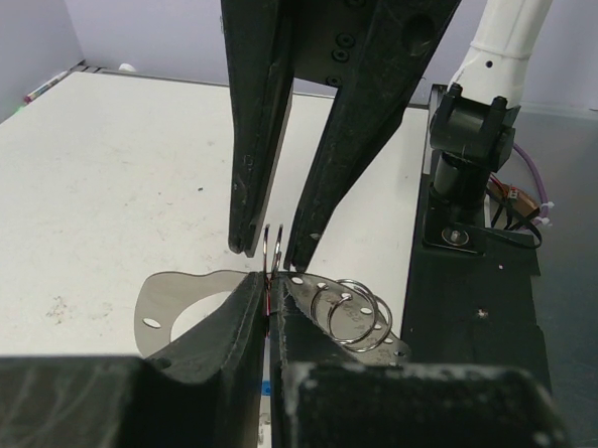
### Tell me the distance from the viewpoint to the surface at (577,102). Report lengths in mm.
About 737 mm.

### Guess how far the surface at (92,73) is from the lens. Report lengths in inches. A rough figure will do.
About 34 in.

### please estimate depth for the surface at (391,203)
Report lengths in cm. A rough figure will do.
About 57 cm.

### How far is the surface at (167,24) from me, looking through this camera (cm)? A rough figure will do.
About 85 cm.

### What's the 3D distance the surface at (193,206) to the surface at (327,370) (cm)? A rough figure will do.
About 56 cm.

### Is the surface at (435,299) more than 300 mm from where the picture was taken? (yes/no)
Yes.

